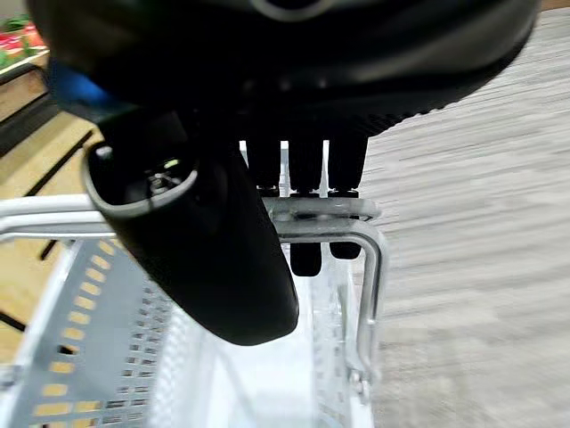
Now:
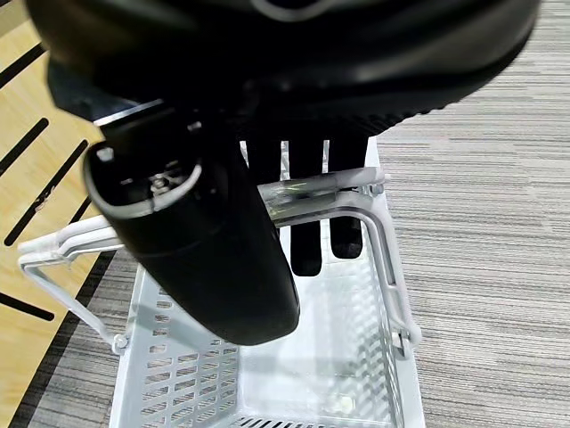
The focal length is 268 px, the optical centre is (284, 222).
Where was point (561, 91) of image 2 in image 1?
[464, 112]
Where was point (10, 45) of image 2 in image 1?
[46, 148]
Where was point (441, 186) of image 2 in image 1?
[395, 197]
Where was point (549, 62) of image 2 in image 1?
hidden
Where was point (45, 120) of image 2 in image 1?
hidden
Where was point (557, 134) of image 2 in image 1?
[470, 142]
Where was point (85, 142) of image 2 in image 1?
hidden
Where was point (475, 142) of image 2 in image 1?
[411, 161]
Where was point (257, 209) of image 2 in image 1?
on the gripper
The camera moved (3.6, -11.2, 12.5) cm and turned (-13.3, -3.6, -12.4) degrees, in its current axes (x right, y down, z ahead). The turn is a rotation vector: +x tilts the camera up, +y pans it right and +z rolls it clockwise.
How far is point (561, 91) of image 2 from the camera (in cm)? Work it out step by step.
Match in image 1: (464, 112)
Lens distortion: too large to triangulate
Depth ≈ 98.7 cm
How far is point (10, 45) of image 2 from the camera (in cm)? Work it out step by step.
Match in image 1: (46, 148)
Lens distortion: too large to triangulate
Depth ≈ 46.4 cm
